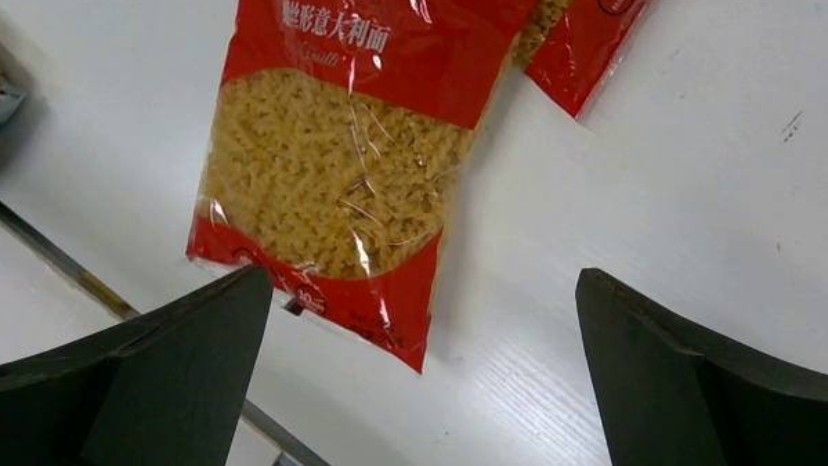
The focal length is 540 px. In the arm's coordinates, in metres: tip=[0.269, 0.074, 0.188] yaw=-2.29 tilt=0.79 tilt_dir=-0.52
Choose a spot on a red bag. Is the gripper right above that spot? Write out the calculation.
Red bag: at (369, 47)
Going straight down, the gripper lands at: (495, 212)
Gap right in the image ~ -0.055 m
Gap up in the image ~ 0.086 m
Image right, in the arm's axes = (cos(yaw), sin(yaw)) = (cos(-2.29), sin(-2.29)) = (-0.659, -0.752)
Image up, in the arm's axes = (-sin(yaw), cos(yaw)) = (0.752, -0.659)
Move = gap right * image right + gap up * image up = -0.055 * (-0.659, -0.752) + 0.086 * (0.752, -0.659) = (0.101, -0.015) m
New position = tip + move = (0.269, 0.074) + (0.101, -0.015) = (0.370, 0.059) m
Length of the move = sqrt(0.101**2 + (-0.015)**2) = 0.102 m
Lined up (within 0.02 m)? 0.102 >= 0.02, so no
